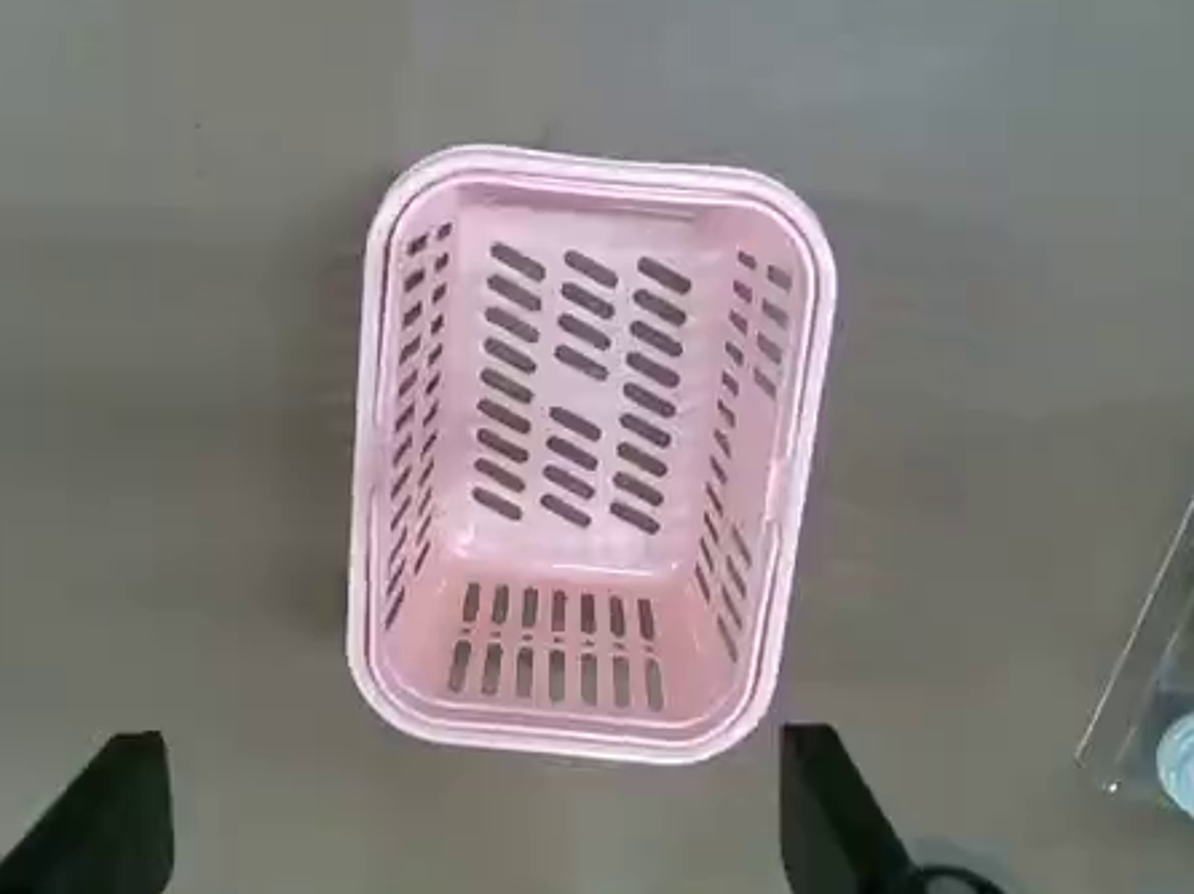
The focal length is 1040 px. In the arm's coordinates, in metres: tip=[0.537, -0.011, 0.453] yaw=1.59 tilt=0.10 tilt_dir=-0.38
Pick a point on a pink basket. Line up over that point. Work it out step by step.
Pink basket: at (595, 338)
Where the gripper would land: (560, 303)
Gap right in the image ≈ 0.020 m
Gap up in the image ≈ -0.019 m
Image right, in the arm's axes = (cos(yaw), sin(yaw)) = (cos(1.59), sin(1.59)) = (-0.019, 1.000)
Image up, in the arm's axes = (-sin(yaw), cos(yaw)) = (-1.000, -0.019)
Move = gap right · image right + gap up · image up = 0.020 · (-0.019, 1.000) + (-0.019) · (-1.000, -0.019) = (0.019, 0.020) m
New position = tip + move = (0.537, -0.011) + (0.019, 0.020) = (0.556, 0.009) m
Length of the move = √(0.019² + 0.020²) = 0.028 m
Lined up already (within 0.02 m)? 0.028 ≥ 0.02, so no
